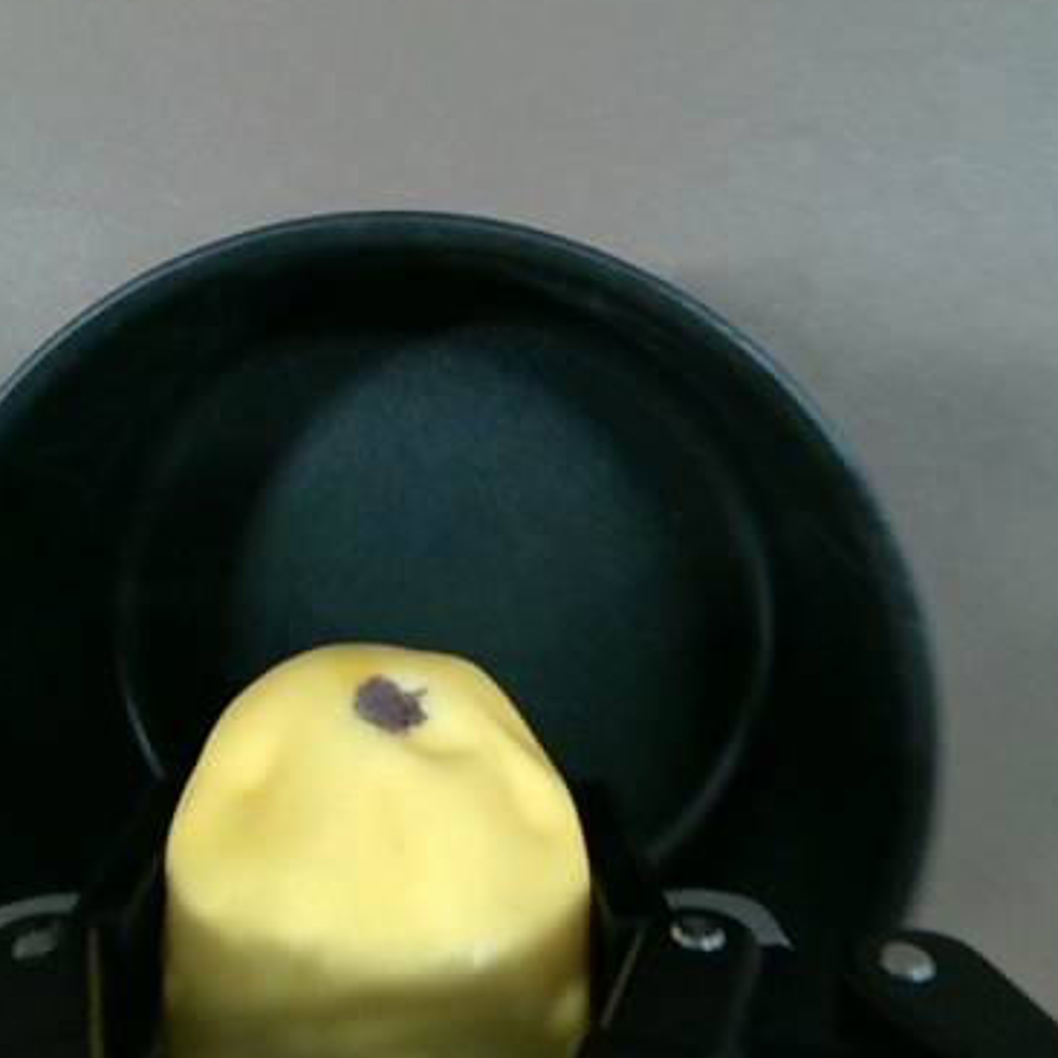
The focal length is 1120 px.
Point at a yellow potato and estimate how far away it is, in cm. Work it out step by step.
Position in the image: (377, 845)
Edge pixels: (169, 878), (588, 878)
Size in the image = 588 - 169 = 419 px
Physical size ≈ 4.6 cm
Depth = focal length × physical size / size in the image = 1120 × 4.6 / 419 = 12.3 cm
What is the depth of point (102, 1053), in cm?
10.7
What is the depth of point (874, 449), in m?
0.25
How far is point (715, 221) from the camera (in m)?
0.25
